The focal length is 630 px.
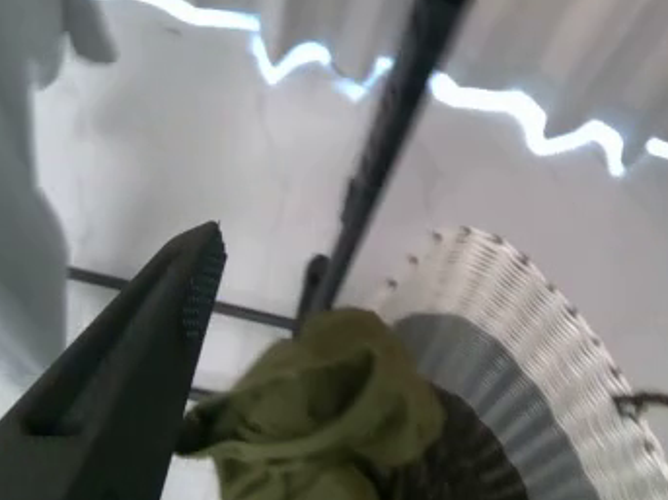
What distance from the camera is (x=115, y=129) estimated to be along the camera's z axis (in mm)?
1161

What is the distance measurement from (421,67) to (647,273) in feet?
3.245

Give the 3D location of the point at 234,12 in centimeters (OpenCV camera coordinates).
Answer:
(-19.1, -47.1, 129.6)

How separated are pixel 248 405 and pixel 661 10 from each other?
3.216 feet

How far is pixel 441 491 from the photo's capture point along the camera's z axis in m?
0.909

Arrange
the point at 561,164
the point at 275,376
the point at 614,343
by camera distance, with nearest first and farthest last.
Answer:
1. the point at 275,376
2. the point at 614,343
3. the point at 561,164

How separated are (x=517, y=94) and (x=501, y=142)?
4.38 inches

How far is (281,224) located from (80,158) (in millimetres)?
349

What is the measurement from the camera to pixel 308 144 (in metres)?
1.219

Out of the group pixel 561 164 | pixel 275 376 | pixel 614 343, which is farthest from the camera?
pixel 561 164

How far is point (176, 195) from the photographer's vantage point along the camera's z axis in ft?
3.681

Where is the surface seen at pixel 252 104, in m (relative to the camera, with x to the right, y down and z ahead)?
(-0.150, -0.278, 1.240)

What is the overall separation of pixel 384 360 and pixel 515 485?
48.8 centimetres

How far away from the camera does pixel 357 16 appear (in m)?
1.162

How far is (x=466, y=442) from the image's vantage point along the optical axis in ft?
2.894

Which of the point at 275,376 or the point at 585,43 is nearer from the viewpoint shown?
the point at 275,376

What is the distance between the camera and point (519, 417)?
2.559 feet

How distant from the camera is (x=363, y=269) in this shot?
1119mm

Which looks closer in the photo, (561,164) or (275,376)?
(275,376)

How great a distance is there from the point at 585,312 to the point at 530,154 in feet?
1.181

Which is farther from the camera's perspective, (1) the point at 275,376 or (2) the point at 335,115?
(2) the point at 335,115

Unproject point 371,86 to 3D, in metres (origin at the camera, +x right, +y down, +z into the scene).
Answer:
(0.080, -0.335, 1.303)

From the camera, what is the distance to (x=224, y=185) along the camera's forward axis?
1.147 m
